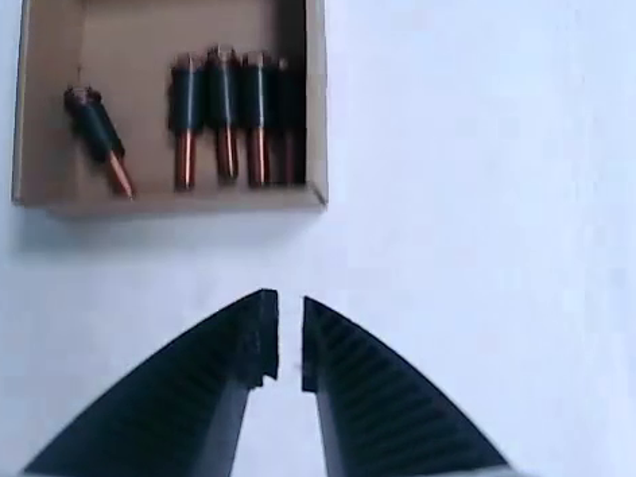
Distance of the point at (602, 89) relative to the point at (51, 328) in cm? 31.8 centimeters
Next, the distance between the point at (196, 232) and the point at (554, 253). Measure in cm. 18.6 centimeters
Give me the depth of the point at (507, 183). Measure in cm. 31.0 centimeters
